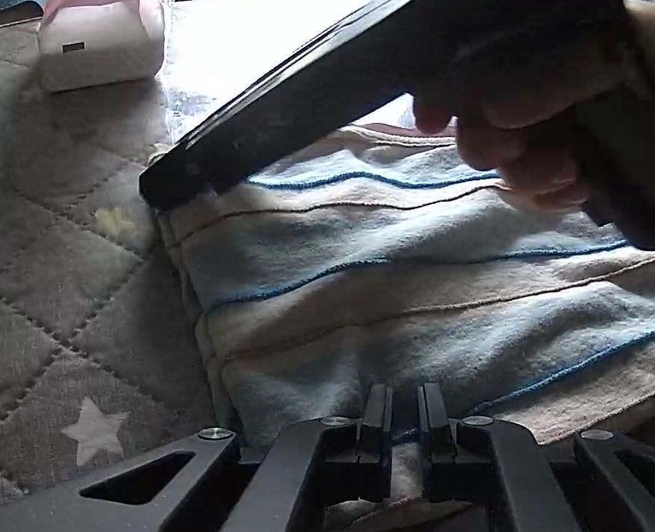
The range from the camera to the spot at (156, 240) is 23.2cm.
Relative to the camera, the spot at (599, 102) sits at a depth of 14.8cm.
The spot at (227, 40) lies at roughly 41.2cm from the camera.
